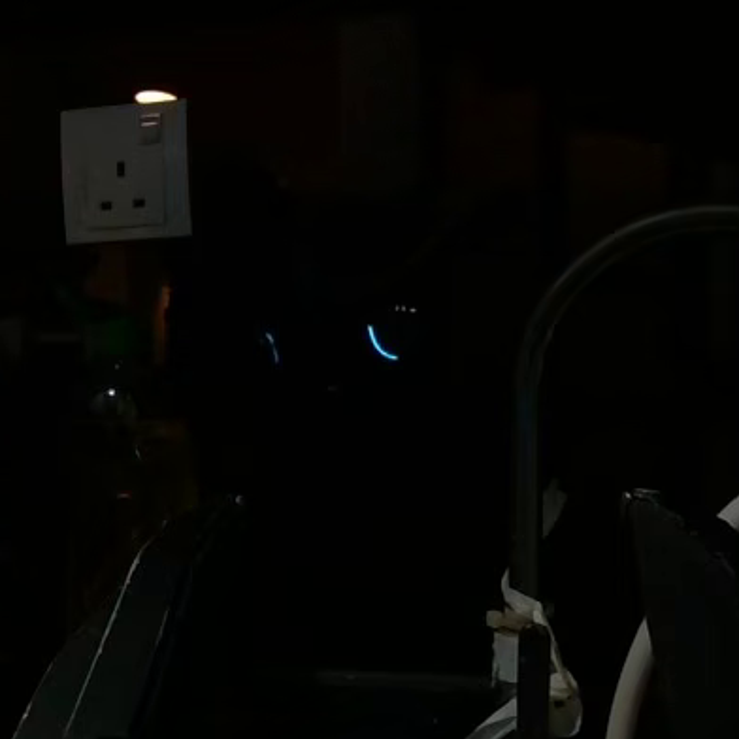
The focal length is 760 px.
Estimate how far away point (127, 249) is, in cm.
45.8
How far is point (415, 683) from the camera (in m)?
0.438
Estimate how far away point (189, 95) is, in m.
0.451
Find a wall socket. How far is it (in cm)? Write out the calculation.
Position in the image: (123, 151)
Opposite edges: (122, 106), (127, 240)
Size in the image = sqrt((127 - 122)^2 + (240 - 106)^2) = 134 px
Real size ≈ 8.0 cm
Depth = focal length * real size / size in the image = 760 * 8.0 / 134 = 45.4 cm
